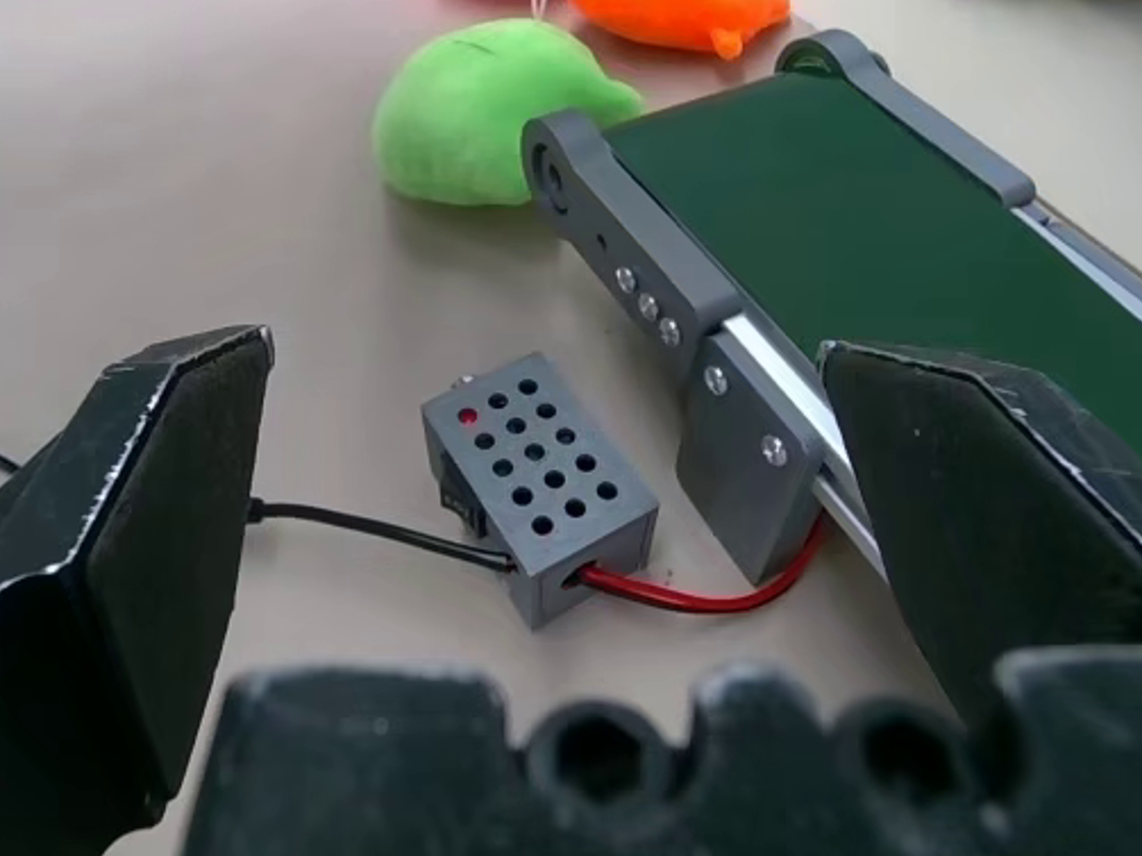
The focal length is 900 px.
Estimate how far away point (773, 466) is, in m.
0.217
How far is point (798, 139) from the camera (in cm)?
27.7
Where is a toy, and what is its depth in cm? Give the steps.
Position in the image: (457, 107)
Edges: (391, 188), (578, 43)
Size in pixels = √((578 − 391)² + (188 − 43)²) = 237 px
Physical size ≈ 8.9 cm
Depth = focal length × physical size ÷ size in pixels = 900 × 8.9 ÷ 237 = 33.8 cm
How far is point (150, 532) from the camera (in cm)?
6.6
